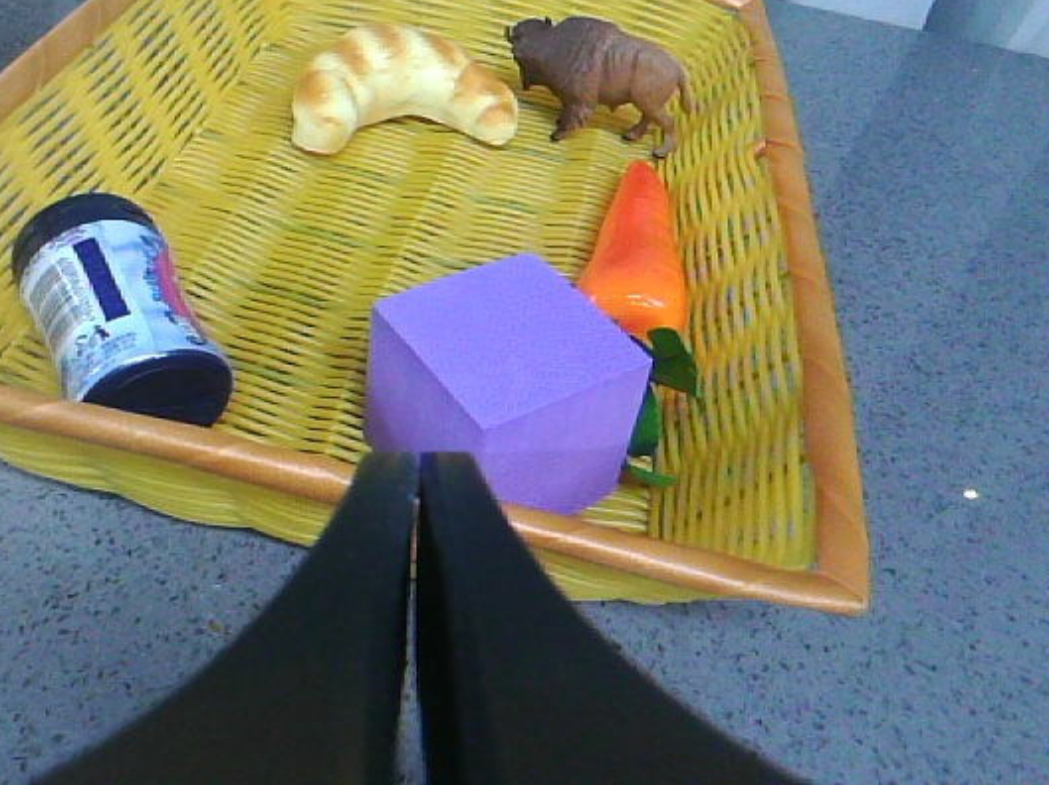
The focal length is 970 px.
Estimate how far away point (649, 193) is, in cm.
41.4
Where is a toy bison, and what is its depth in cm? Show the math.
Location: (587, 60)
Edges: (520, 69), (688, 98)
Span in the image = √((688 − 520)² + (98 − 69)²) = 170 px
Physical span ≈ 8.2 cm
Depth = focal length × physical span ÷ span in the image = 970 × 8.2 ÷ 170 = 46.8 cm
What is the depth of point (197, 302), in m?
0.365
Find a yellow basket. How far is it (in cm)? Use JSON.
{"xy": [151, 100], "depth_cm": 41.1}
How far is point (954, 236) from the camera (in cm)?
48.9
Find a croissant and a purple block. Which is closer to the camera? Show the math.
Croissant: pixel (385, 72), depth ≈ 45.3 cm
Purple block: pixel (498, 367), depth ≈ 27.5 cm
Compare the depths: 27.5 < 45.3
Answer: purple block
